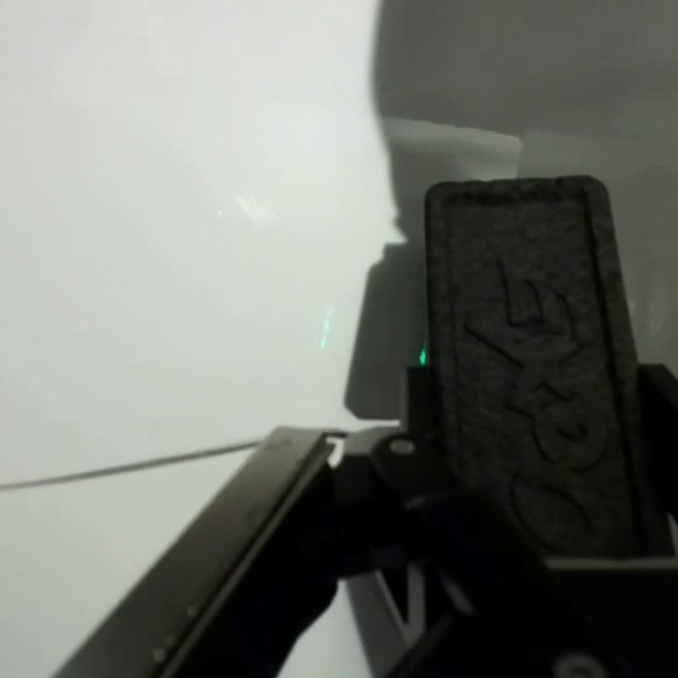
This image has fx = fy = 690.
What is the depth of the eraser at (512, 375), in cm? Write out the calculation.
True size ≈ 4.9 cm
Opposite edges: (437, 390), (635, 353)
Apparent size = sqrt((635 - 437)^2 + (390 - 353)^2) = 201 px
Depth = focal length * true size / apparent size = 690 * 4.9 / 201 = 16.8 cm
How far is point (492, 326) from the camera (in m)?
0.17
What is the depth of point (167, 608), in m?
0.09
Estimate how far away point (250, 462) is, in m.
0.12
